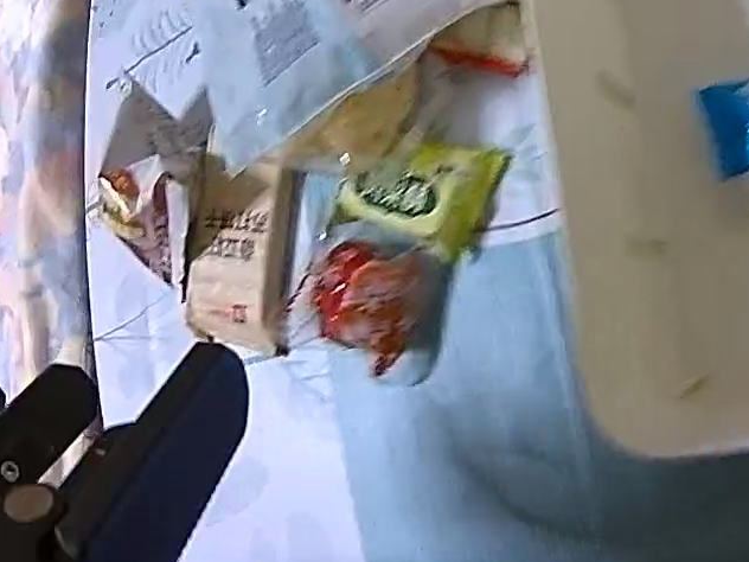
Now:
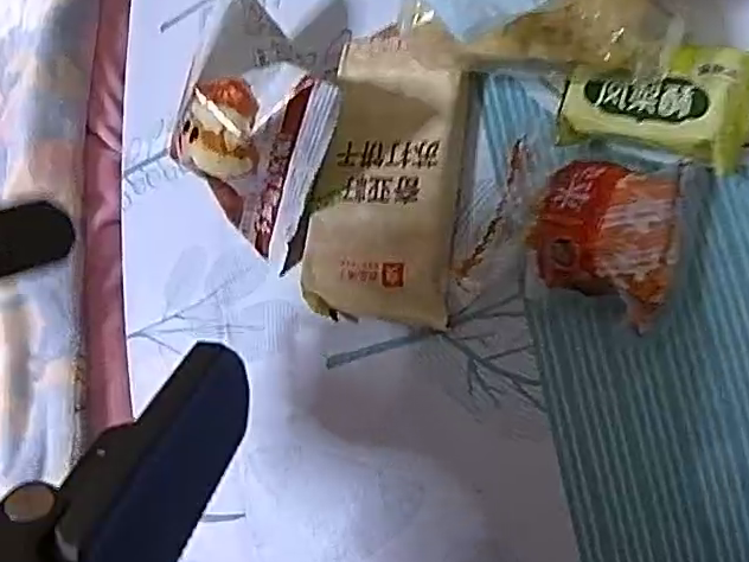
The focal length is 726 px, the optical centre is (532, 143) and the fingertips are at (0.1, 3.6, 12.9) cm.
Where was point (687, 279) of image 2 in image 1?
[428, 338]
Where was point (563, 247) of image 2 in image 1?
[321, 315]
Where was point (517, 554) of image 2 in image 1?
[323, 523]
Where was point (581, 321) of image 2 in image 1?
[358, 361]
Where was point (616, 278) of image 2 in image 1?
[356, 341]
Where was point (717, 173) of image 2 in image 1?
[448, 257]
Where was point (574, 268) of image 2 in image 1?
[332, 330]
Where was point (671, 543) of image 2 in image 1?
[416, 531]
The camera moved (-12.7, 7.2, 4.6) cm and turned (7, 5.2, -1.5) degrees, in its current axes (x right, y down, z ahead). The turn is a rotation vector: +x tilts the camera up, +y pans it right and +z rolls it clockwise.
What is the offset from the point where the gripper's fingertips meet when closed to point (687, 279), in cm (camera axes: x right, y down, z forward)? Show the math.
In image 1: (428, 338)
Lens distortion: small
Without the rotation = (428, 338) rotated by (-7, -5.2, 1.5) degrees = (347, 438)
Shift in x = 347 − 687 = -340 px
Pixels from centre = 347 − 532 = -185 px
Depth = (focal length × move right − pixels from centre × move ahead) ÷ shift = (726 × (-12.7) − (-185) × 4.6) ÷ (-340) = (-9220.2 − (-851)) ÷ (-340) = -8369.2 ÷ (-340) = 24.6 cm
Right of the camera ≈ 5.4 cm
Down from the camera ≈ 4.7 cm
From the fingertips = (right, down, depth) − fingertips = (5.4, 4.7, 24.6) − (0.1, 3.6, 12.9) = (5.3, 1.1, 11.7) cm
Would the fingertips close on that exact spot? no
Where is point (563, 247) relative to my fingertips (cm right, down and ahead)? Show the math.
In image 1: (321, 315)
Lens distortion: small
Without the rotation = (321, 315) rotated by (-7, -5.2, 1.5) degrees = (232, 412)
Shift in x = 232 − 563 = -331 px
Pixels from centre = 232 − 532 = -300 px
Depth = (focal length × move right − pixels from centre × move ahead) ÷ shift = (726 × (-12.7) − (-300) × 4.6) ÷ (-331) = (-9220.2 − (-1380)) ÷ (-331) = -7840.2 ÷ (-331) = 23.7 cm
Right of the camera = (x − centre x) × depth ÷ focal length = (563 − 532) × 23.7 ÷ 726 = 1.0 cm
Down from the camera = (y − centre y) × depth ÷ focal length = (247 − 143) × 23.7 ÷ 726 = 3.4 cm
From the fingertips = (right, down, depth) − fingertips = (1.0, 3.4, 23.7) − (0.1, 3.6, 12.9) = (0.9, -0.2, 10.8) cm
Would the fingertips close on that exact spot? no
